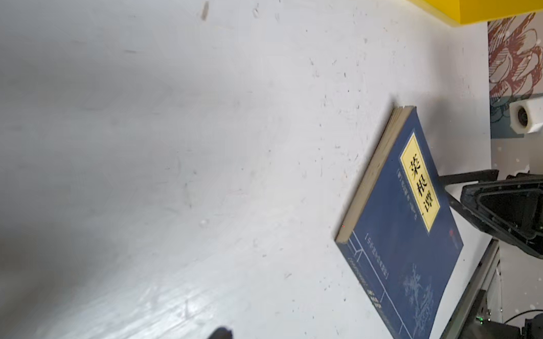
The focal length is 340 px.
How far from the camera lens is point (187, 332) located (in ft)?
0.477

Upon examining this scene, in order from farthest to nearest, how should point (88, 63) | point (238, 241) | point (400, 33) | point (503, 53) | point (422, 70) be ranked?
point (503, 53) > point (422, 70) > point (400, 33) > point (238, 241) > point (88, 63)

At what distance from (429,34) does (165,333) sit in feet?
1.161

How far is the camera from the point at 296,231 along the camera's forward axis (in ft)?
0.625

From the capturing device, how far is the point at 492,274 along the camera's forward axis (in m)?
0.628

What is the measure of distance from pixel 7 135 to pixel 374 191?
0.621ft

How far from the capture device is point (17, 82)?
4.19 inches

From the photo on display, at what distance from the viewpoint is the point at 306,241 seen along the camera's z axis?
0.644 ft

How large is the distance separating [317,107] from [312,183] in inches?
1.62

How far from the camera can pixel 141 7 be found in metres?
0.127

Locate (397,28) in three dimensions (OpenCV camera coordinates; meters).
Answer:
(0.111, -0.117, 0.282)

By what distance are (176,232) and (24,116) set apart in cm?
5.6

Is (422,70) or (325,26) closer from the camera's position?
(325,26)

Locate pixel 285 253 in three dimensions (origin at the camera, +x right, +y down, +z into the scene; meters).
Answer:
(0.009, 0.040, 0.184)

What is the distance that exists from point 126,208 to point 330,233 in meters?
0.122

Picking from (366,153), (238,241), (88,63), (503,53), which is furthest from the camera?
(503,53)

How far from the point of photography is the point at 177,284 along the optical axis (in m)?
0.141

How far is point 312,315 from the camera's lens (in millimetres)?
202

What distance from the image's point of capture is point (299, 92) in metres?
0.189

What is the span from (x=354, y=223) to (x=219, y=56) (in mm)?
127

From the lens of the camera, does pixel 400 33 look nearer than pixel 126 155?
No

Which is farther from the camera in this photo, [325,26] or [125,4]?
[325,26]

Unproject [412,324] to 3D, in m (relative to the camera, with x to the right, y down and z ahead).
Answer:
(0.123, 0.126, 0.289)
